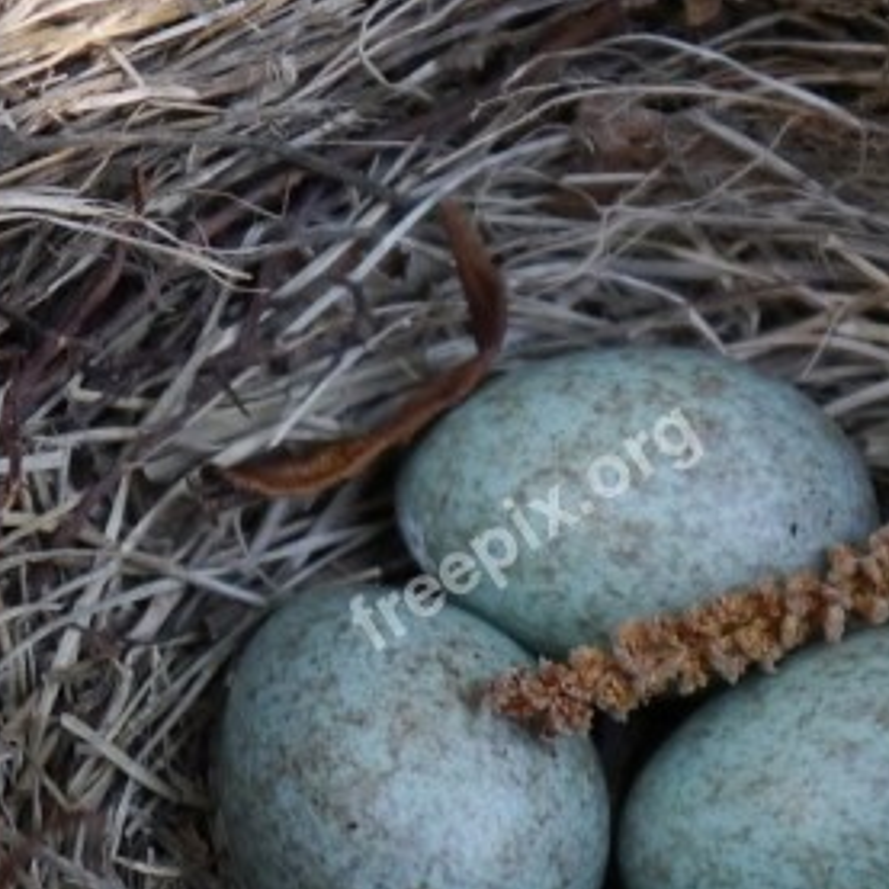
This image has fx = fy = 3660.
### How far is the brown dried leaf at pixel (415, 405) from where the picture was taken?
approx. 23.9 cm

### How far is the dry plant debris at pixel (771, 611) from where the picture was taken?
approx. 22.9 cm

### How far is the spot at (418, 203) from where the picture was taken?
approx. 23.8 cm

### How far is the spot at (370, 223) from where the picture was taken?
approx. 23.9 cm

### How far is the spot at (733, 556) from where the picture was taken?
approx. 23.2 cm

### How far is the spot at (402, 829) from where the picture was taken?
approx. 22.3 cm

